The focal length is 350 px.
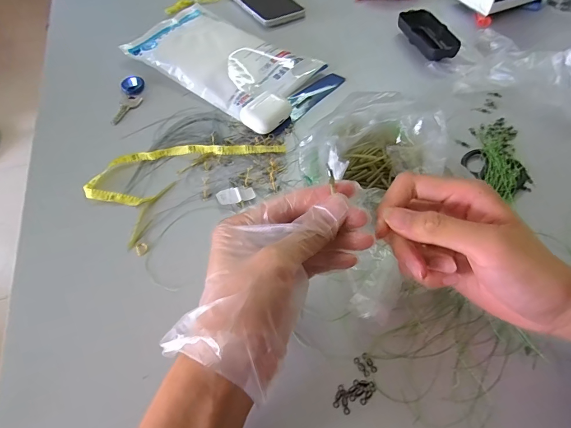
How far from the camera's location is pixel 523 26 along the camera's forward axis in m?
0.58

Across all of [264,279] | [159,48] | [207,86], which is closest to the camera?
[264,279]

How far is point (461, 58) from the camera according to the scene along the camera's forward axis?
0.48m

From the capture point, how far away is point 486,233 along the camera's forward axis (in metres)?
0.21

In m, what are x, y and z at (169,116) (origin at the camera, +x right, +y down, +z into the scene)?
(-0.143, -0.121, 0.432)

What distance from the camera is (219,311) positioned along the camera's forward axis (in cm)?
19.7

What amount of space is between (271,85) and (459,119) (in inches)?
9.19

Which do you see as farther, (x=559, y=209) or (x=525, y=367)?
(x=559, y=209)

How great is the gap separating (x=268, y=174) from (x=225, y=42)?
0.755 ft

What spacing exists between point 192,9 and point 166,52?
11.3cm

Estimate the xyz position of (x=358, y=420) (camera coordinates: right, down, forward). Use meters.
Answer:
(0.051, 0.143, 0.245)

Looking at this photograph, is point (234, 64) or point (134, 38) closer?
point (234, 64)

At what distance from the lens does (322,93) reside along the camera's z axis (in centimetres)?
45.1

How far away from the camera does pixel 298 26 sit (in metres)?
0.55

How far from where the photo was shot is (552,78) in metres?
0.40

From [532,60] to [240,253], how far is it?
0.43 metres

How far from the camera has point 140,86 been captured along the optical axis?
0.46 meters

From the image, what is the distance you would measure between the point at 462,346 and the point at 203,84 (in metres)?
0.40

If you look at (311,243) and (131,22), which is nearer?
(311,243)

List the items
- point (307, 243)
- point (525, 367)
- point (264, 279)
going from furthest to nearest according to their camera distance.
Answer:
point (525, 367) > point (307, 243) > point (264, 279)

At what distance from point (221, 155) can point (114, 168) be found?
11.4 cm

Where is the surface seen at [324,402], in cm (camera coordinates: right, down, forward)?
(2.7, 13.4, 25.1)

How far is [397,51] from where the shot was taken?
0.52m
